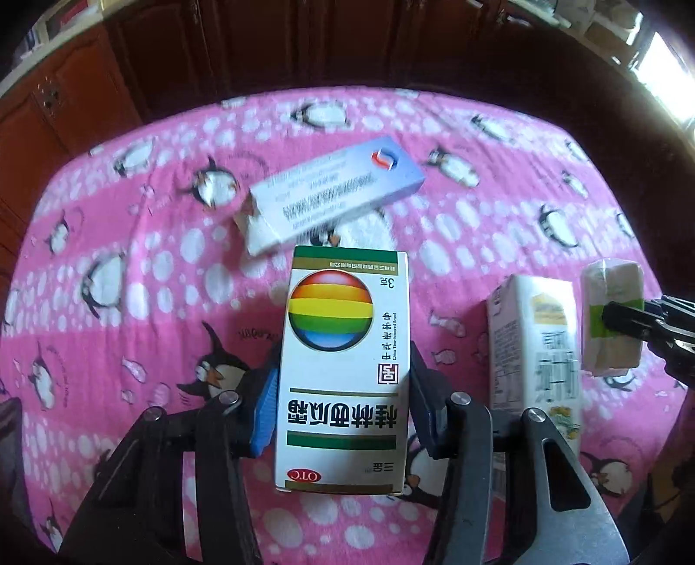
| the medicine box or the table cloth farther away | the table cloth |
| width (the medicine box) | 2 inches |
